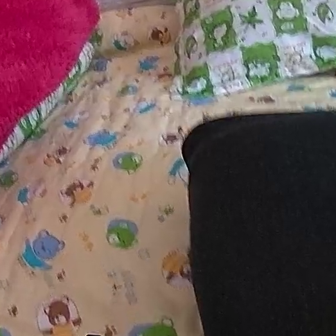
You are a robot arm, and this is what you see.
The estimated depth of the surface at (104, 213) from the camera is 28.3 centimetres.
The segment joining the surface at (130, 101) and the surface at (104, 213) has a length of 17.2 centimetres.
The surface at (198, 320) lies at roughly 19.5 centimetres from the camera.
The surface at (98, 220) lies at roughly 27.9 centimetres from the camera.
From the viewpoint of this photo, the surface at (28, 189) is 33.6 centimetres away.
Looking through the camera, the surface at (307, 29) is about 36.5 centimetres away.
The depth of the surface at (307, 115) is 19.6 centimetres.
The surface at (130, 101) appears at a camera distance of 42.2 centimetres.
